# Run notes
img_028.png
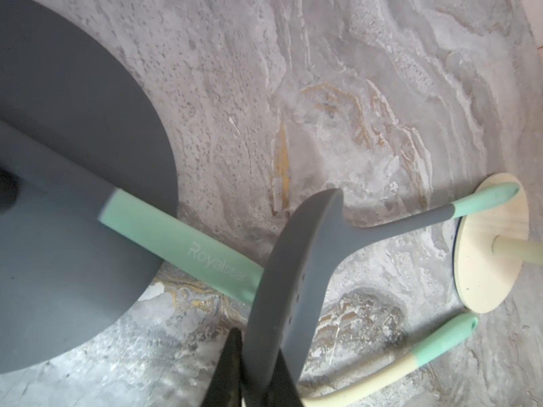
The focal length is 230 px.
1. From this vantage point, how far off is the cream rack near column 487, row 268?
around 0.25 m
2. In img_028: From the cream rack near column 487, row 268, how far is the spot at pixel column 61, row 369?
around 0.35 m
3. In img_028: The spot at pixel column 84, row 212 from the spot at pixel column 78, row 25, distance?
around 0.07 m
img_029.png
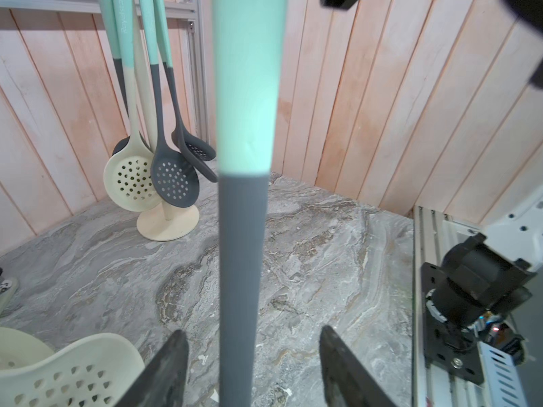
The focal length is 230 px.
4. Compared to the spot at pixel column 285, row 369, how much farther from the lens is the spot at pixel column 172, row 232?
around 0.16 m
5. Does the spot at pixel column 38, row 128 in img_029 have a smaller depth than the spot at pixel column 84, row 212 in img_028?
no
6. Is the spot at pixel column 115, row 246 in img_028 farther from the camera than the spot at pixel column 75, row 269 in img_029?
no
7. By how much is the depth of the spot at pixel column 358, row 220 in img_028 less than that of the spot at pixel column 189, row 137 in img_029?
0.25 m
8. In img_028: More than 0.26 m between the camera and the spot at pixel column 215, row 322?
no
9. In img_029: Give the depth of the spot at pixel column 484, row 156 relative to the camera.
around 0.56 m
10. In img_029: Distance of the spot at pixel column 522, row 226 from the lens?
around 0.31 m
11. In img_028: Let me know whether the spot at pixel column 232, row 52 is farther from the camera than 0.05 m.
yes
